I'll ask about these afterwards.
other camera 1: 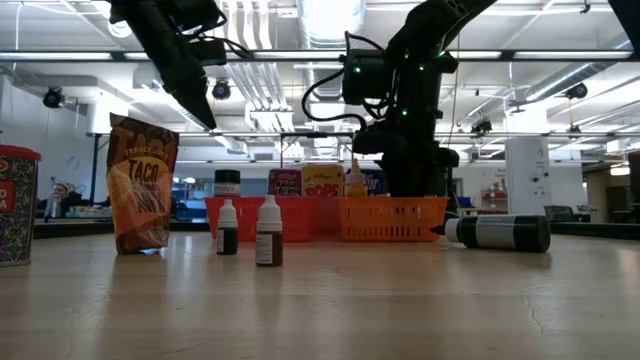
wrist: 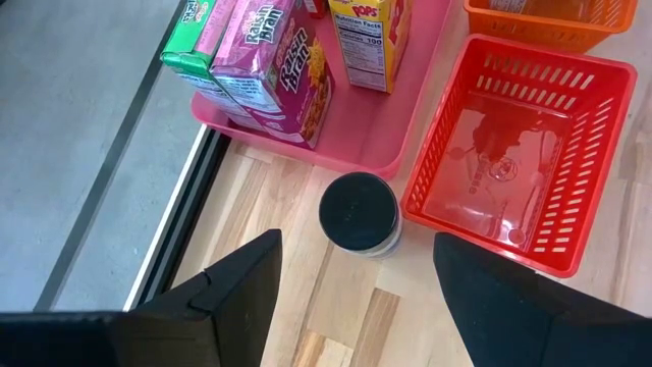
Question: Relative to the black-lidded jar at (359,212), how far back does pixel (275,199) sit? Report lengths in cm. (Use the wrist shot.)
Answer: ~13.8 centimeters

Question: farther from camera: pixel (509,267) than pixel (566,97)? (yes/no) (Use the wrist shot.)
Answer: no

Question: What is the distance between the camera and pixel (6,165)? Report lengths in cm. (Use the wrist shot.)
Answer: ~157.4 centimeters

